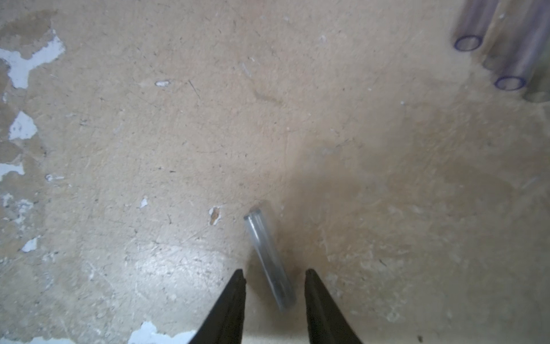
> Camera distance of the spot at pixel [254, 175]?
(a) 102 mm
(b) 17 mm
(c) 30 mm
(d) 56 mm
a
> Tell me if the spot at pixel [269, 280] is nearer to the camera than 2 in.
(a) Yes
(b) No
b
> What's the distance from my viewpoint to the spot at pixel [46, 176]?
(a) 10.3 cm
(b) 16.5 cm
a
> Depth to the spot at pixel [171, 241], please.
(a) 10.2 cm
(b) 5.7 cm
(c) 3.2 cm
a
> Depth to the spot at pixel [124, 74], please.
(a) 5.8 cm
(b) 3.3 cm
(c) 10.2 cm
c
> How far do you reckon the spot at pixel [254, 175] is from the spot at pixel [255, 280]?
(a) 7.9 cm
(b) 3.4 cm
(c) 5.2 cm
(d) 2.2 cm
c
